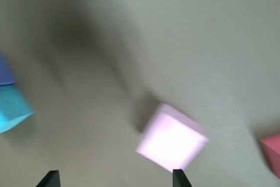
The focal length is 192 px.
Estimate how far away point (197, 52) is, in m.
0.268
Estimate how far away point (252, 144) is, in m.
0.282
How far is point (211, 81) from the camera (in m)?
0.273
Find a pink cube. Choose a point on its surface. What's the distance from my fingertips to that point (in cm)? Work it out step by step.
Where the fingertips would meet: at (116, 171), depth: about 16.4 cm
Pink cube: at (172, 138), depth: about 23.1 cm
Ahead = object depth - fingertip depth = 23.1 - 16.4 = 6.7 cm
Right of the fingertips: about 6.2 cm
Down from the fingertips: about -1.6 cm
Total distance = sqrt(ahead^2 + right^2 + down^2) = sqrt(6.7^2 + 6.2^2 + (-1.6)^2) = 9.3 cm
